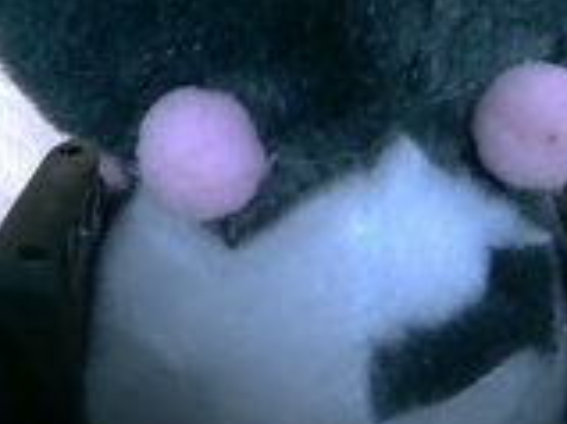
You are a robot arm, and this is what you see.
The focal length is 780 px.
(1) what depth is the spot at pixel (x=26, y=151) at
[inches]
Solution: Around 7.4 inches.
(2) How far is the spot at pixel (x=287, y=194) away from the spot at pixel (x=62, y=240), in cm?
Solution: approx 2.5 centimetres
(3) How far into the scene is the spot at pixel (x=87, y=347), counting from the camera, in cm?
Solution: 8.0 centimetres, roughly.
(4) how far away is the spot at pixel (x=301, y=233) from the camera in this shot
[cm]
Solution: Roughly 6.9 centimetres.
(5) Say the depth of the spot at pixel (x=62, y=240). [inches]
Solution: It's about 3.1 inches away.
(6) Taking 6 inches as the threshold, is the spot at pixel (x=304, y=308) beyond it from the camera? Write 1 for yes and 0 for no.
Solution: 0
